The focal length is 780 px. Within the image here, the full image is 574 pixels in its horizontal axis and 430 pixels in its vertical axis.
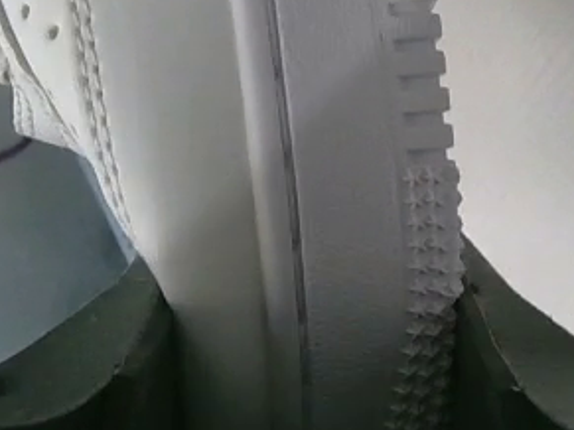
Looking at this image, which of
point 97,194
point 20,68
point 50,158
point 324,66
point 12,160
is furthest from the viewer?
point 12,160

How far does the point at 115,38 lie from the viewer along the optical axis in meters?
0.097

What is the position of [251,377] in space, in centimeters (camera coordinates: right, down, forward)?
(-0.3, 1.6, 8.0)

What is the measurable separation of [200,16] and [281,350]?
41 millimetres

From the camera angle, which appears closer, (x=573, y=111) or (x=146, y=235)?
(x=146, y=235)

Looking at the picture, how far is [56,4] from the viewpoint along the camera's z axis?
10.2cm

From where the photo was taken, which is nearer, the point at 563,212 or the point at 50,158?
the point at 563,212

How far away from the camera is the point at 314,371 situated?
9.6cm

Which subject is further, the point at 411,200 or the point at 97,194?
the point at 97,194

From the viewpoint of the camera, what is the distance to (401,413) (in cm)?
7.6

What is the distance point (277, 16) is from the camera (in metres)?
0.088

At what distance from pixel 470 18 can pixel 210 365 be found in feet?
0.680

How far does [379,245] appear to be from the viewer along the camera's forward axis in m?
0.093

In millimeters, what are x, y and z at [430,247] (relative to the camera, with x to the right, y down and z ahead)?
(18, 4, 95)

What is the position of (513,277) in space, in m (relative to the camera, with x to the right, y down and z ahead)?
(0.078, 0.021, 0.263)

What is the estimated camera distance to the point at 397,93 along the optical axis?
0.090 metres

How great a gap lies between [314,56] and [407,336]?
3.6 cm

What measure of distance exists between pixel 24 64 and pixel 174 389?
0.060m

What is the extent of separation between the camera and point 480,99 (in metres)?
0.262

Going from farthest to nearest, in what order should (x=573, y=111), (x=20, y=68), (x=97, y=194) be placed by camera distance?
(x=97, y=194), (x=573, y=111), (x=20, y=68)

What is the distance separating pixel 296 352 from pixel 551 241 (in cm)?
17.4

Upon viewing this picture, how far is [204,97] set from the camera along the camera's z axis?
0.093 meters
